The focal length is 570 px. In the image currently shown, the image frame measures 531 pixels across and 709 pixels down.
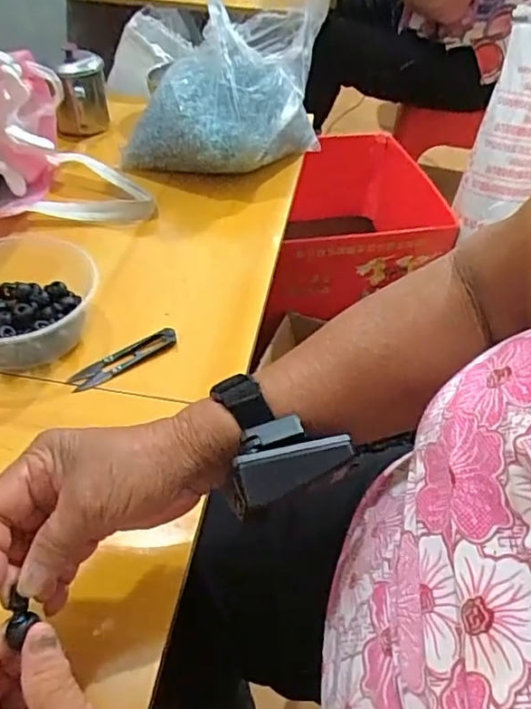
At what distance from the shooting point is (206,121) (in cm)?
66.9

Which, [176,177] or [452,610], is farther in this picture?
[176,177]

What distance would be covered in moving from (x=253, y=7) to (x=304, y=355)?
3.927 ft

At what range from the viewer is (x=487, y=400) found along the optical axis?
228 mm

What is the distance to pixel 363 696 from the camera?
0.272 m

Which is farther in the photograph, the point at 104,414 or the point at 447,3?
the point at 447,3

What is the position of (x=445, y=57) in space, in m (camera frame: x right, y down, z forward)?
(0.411, -0.678, 1.334)

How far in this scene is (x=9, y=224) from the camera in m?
0.608

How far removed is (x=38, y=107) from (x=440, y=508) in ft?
2.138

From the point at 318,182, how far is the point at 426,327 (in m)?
0.927

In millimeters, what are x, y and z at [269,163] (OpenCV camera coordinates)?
(4, -246, 741)

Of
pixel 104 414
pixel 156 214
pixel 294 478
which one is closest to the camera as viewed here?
pixel 294 478

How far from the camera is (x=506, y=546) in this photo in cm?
20.3

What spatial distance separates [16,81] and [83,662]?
58.5 cm

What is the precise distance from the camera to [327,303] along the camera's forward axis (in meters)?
0.989

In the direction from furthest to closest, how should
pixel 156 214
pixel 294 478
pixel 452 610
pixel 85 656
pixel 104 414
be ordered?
1. pixel 156 214
2. pixel 104 414
3. pixel 85 656
4. pixel 294 478
5. pixel 452 610

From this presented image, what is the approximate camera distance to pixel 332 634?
1.074ft

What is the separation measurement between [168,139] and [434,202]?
78.6 centimetres

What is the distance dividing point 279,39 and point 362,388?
54.0 centimetres

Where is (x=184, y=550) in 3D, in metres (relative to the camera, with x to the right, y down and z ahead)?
(-0.055, 0.133, 0.378)

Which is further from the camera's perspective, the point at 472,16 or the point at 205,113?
the point at 472,16

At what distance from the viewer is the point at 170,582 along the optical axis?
0.365 metres

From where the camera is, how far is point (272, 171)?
745 mm
